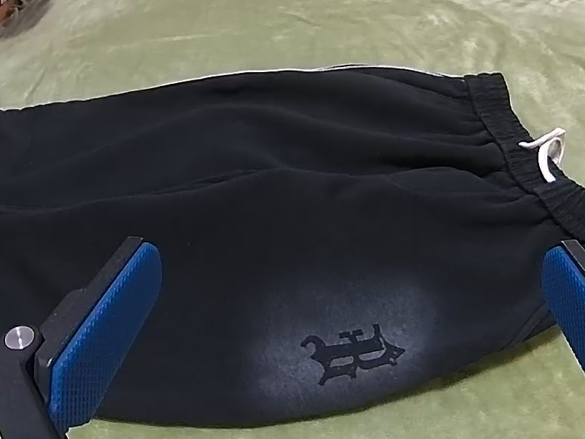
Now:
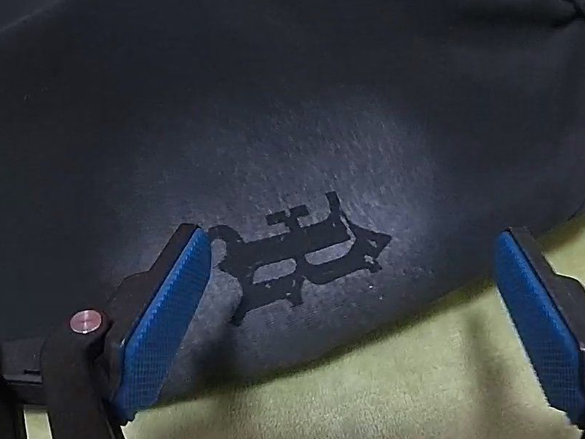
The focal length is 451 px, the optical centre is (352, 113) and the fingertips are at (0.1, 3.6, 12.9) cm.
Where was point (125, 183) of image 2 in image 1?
[258, 308]
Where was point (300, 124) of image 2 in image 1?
[365, 287]
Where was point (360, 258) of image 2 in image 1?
[387, 359]
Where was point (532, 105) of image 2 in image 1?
[501, 282]
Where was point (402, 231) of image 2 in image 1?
[412, 348]
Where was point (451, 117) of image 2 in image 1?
[450, 288]
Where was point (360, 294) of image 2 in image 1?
[385, 375]
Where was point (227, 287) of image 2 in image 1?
[316, 367]
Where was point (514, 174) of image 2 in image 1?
[478, 323]
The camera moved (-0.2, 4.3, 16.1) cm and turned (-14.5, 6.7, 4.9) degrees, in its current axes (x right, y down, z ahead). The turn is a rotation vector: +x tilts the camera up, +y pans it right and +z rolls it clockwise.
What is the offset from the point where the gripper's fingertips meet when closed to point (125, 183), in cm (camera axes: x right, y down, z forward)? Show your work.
In image 1: (258, 308)
Lens distortion: too large to triangulate
Estimated depth ≈ 18.2 cm
Right of the camera ≈ -10.2 cm
Down from the camera ≈ 3.1 cm
From the fingertips = (right, down, depth) - fingertips = (-10.2, 3.1, 18.2) - (0.1, 3.6, 12.9) = (-10.3, -0.5, 5.3) cm
Between the fingers? no
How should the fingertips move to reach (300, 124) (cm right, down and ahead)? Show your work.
In image 1: (365, 287)
Lens distortion: too large to triangulate
Estimated depth ≈ 20.0 cm
Right of the camera = (x - centre x) · depth / focal length = (300 - 352) · 20.0 / 451 = -2.3 cm
Down from the camera = (y - centre y) · depth / focal length = (124 - 113) · 20.0 / 451 = 0.5 cm
From the fingertips = (right, down, depth) - fingertips = (-2.3, 0.5, 20.0) - (0.1, 3.6, 12.9) = (-2.4, -3.1, 7.1) cm
Between the fingers? no
